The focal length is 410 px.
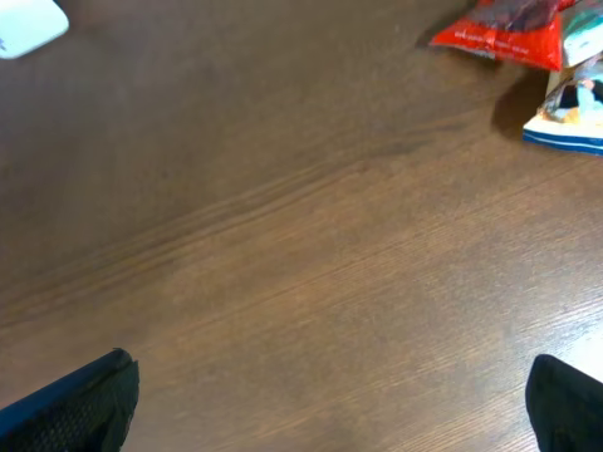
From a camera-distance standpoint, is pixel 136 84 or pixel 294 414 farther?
pixel 136 84

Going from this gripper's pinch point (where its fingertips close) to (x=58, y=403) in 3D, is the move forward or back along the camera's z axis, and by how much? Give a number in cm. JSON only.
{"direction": "back", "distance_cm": 2.2}

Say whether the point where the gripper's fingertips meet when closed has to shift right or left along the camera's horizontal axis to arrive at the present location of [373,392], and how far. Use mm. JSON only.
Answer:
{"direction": "right", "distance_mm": 54}

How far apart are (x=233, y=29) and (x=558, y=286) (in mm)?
390

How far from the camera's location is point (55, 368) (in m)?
0.391

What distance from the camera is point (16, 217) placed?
1.393 ft

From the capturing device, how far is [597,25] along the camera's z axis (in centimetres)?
29.7

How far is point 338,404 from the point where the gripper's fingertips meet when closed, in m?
0.274

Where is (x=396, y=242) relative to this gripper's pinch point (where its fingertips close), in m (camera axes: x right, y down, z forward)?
(0.077, -0.020, 0.259)

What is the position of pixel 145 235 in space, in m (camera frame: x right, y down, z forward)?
(-0.147, 0.009, 0.397)

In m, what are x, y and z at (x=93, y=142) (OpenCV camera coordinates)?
(-0.208, -0.084, 0.423)

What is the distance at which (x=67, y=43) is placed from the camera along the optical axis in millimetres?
450

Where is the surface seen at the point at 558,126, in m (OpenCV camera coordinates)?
(0.201, -0.078, 0.302)

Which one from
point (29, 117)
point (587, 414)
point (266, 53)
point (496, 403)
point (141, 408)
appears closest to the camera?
point (587, 414)

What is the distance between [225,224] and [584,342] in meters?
0.324

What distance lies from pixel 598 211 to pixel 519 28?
167 mm

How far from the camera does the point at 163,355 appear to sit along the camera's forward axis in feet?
1.230

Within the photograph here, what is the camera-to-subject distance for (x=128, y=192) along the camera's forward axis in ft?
1.336

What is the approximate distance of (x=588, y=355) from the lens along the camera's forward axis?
1.026ft

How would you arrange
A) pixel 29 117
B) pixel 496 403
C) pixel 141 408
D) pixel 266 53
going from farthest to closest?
pixel 29 117, pixel 266 53, pixel 141 408, pixel 496 403

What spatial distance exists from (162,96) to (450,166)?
289 mm

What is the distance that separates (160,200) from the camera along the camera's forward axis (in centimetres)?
40.0

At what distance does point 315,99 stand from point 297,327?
0.212 metres

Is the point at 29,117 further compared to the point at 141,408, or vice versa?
the point at 29,117

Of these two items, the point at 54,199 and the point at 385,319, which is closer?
the point at 385,319

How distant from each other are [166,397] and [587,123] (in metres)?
0.414

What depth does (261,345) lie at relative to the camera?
36.1cm
